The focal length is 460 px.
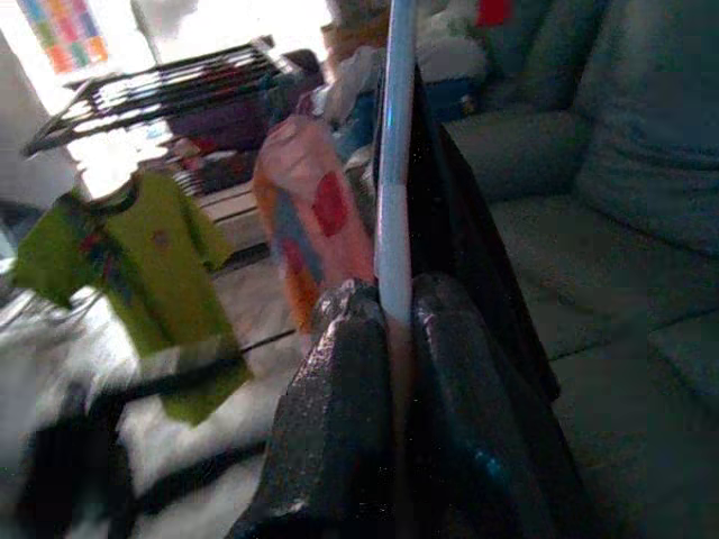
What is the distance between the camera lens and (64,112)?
1.064m

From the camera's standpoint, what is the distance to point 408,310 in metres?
0.080

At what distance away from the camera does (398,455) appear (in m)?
0.068

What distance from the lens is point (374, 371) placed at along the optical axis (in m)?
0.064

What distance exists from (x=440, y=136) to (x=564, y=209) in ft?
3.047

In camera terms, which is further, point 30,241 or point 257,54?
point 257,54

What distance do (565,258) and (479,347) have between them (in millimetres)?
836

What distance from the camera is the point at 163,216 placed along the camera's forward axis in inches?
34.92

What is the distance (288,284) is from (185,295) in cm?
25.7

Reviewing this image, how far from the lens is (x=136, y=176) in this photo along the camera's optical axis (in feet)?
2.839

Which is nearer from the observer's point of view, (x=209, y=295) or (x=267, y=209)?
(x=267, y=209)

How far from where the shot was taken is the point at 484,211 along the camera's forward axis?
133 millimetres

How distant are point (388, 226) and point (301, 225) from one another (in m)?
0.763

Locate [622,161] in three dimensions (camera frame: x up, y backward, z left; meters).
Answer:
(0.210, -0.900, -0.540)

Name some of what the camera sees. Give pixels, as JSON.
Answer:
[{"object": "drying rack", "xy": [169, 90]}]

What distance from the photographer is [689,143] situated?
2.648 feet

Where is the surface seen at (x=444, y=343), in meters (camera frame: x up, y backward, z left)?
(-0.012, -0.067, -0.013)

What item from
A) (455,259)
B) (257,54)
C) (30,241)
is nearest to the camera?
(455,259)
